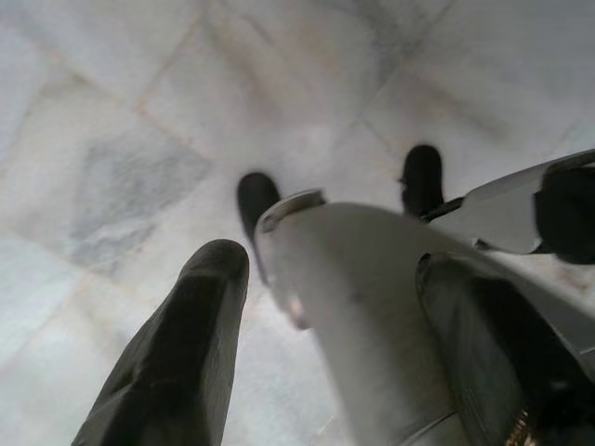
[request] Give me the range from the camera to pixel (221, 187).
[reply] Approx. 23.5in.
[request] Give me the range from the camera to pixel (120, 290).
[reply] Approx. 23.6in.
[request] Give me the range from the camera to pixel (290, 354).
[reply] Approx. 26.5in.
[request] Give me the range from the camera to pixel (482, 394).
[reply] Approx. 2.8in.
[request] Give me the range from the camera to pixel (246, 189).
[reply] Approx. 23.3in.
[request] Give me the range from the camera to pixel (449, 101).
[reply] Approx. 25.2in.
